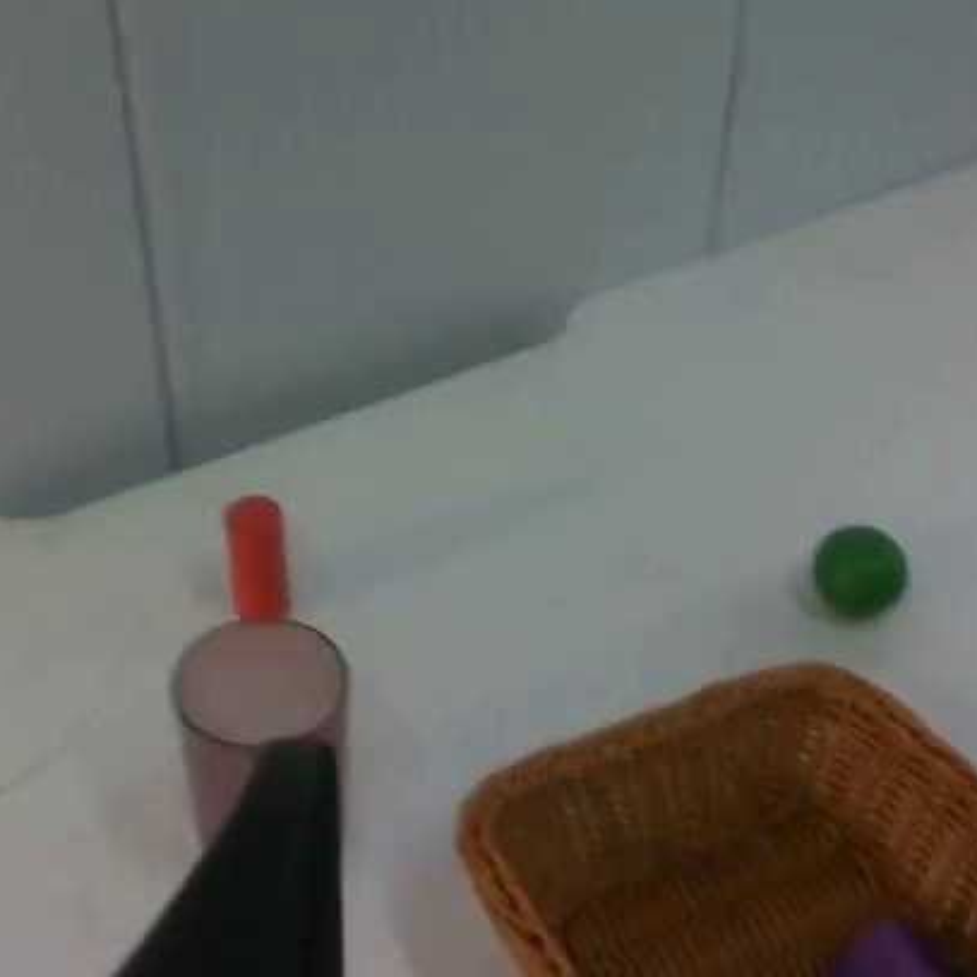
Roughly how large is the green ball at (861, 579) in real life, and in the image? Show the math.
Real span ~ 4.5 cm
Edge pixels: (861, 526), (861, 618)
Span in pixels = 618 - 526 = 92 px
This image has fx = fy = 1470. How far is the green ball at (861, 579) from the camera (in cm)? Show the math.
Depth = focal length * real span / span in pixels = 1470 * 4.5 / 92 = 71.9 cm
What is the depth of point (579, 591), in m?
0.759
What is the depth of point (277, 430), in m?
0.929
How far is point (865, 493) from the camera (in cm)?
82.3
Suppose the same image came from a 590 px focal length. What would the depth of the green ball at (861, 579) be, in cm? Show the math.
Depth = focal length * real span / span in pixels = 590 * 4.5 / 92 = 28.9 cm
